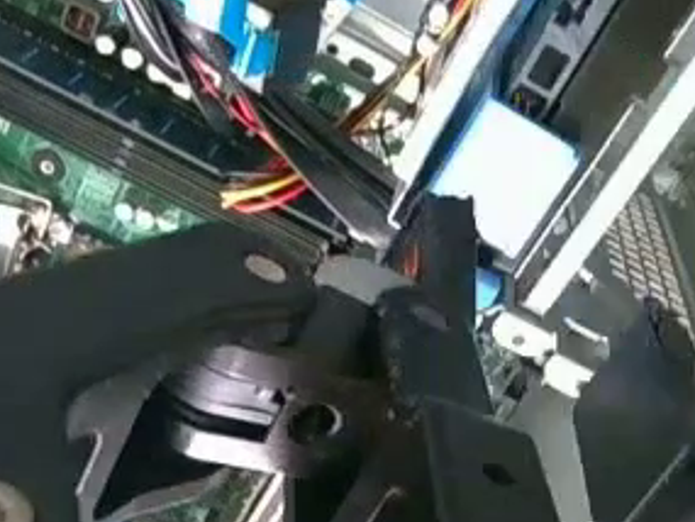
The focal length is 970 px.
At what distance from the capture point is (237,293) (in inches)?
4.11

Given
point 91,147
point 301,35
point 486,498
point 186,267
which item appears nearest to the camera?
point 486,498

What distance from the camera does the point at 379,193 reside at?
0.28 m

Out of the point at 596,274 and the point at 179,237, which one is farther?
the point at 596,274

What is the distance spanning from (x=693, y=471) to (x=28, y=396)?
0.08m

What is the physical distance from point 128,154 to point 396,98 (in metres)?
0.10

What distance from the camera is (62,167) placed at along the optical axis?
36.4 centimetres

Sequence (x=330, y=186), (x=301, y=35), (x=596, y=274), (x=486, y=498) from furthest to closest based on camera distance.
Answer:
(x=330, y=186)
(x=596, y=274)
(x=301, y=35)
(x=486, y=498)

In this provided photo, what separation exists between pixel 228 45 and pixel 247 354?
0.19m

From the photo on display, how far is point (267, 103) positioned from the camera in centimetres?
27.7

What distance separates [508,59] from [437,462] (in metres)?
0.13

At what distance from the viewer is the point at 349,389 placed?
0.11 metres

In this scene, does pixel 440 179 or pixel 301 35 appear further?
pixel 440 179

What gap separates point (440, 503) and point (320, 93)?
0.27m

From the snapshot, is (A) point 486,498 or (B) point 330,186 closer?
(A) point 486,498

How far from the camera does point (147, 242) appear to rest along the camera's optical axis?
0.350 ft

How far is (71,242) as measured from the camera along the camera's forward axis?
1.236ft

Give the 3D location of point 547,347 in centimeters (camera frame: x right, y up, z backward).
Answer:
(4.4, -1.9, -20.8)

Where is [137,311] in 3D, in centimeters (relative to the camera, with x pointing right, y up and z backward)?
(-2.0, -0.5, -9.5)

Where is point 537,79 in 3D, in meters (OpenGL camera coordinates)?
(0.037, 0.035, -0.188)

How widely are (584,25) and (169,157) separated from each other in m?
0.19

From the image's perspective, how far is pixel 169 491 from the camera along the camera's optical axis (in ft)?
0.34

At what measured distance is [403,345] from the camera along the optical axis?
0.11 meters
